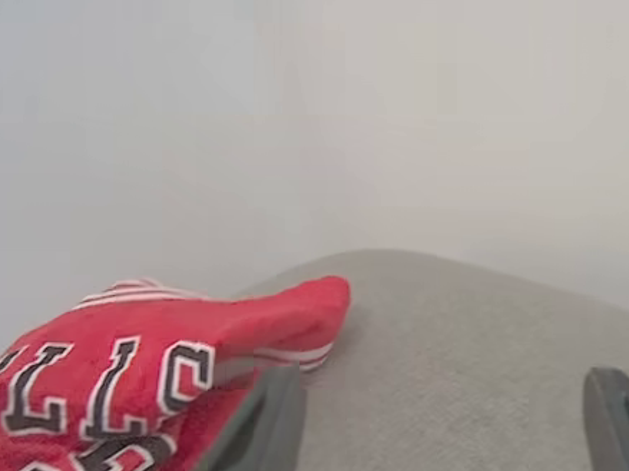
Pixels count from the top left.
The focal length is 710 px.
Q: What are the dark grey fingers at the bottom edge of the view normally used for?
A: Gripping and picking up objects
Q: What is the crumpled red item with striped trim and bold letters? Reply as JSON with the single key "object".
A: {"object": "sports jersey"}
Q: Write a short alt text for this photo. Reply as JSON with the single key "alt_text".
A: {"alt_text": "A red piece of fabric with white and black lettering lies on a grey surface in front of a plain pale wall, with gripper fingers at the bottom edge."}
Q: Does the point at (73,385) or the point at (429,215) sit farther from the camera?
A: point at (429,215)
